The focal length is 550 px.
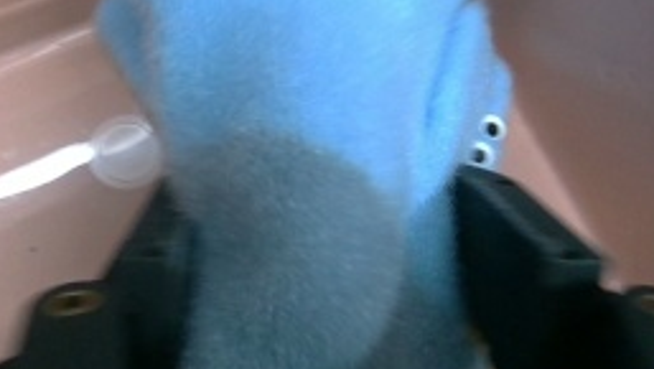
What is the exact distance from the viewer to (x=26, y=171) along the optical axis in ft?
0.387

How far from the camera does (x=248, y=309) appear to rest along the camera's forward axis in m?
0.079

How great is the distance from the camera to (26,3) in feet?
0.406

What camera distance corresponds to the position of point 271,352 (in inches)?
3.03

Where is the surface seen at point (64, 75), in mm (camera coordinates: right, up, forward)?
(-61, 25, 123)

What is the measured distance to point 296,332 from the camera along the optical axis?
3.07 inches

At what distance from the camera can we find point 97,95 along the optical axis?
12.4cm

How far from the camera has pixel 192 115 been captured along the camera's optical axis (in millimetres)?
85

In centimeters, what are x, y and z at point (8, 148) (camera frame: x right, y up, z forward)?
(-7.1, 0.8, 11.8)

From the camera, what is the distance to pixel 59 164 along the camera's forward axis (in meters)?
0.120
